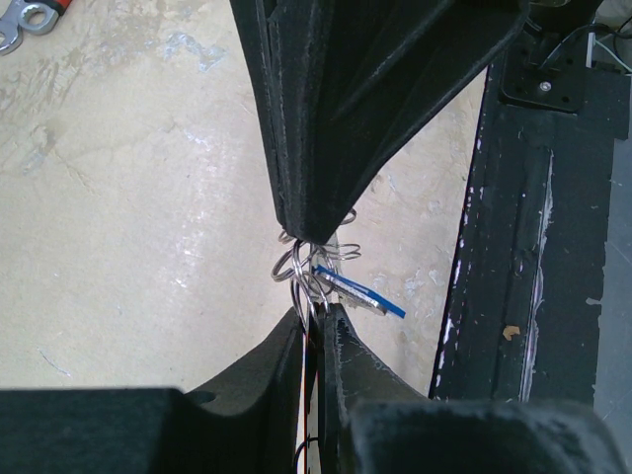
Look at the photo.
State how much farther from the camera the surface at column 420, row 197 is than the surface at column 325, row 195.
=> About 0.24 m
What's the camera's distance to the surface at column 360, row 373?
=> About 0.09 m
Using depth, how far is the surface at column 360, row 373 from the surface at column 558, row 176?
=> About 0.32 m
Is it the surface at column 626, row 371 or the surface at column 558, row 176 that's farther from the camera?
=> The surface at column 558, row 176
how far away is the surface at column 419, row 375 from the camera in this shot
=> About 0.31 m
